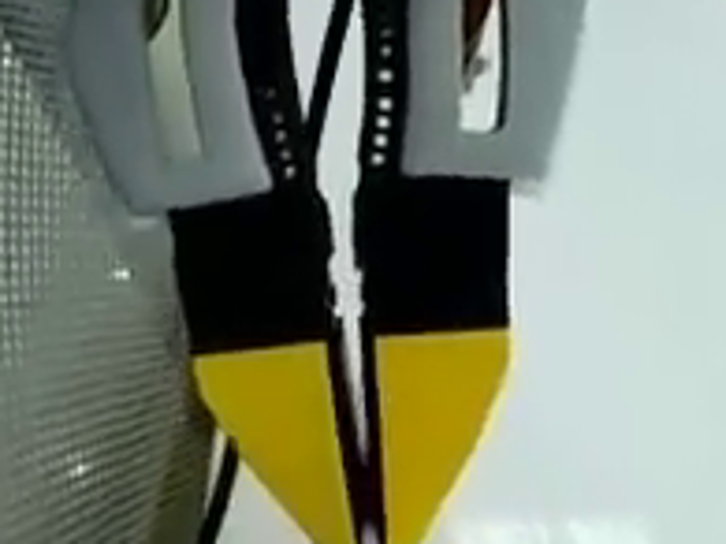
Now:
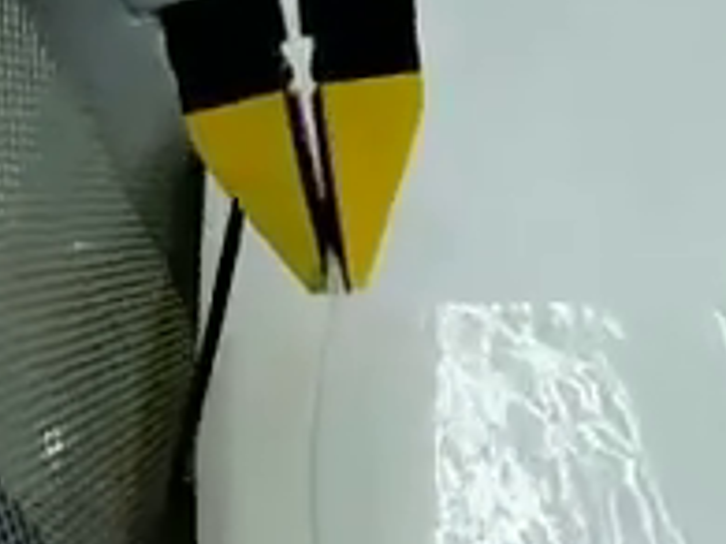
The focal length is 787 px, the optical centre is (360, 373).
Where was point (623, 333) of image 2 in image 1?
[655, 521]
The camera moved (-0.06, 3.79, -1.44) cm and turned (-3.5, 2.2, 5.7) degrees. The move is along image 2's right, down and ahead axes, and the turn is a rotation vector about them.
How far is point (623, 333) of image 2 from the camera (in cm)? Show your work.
Match in image 1: (655, 521)
Lens distortion: too large to triangulate
Depth by eye ≈ 26.0 cm
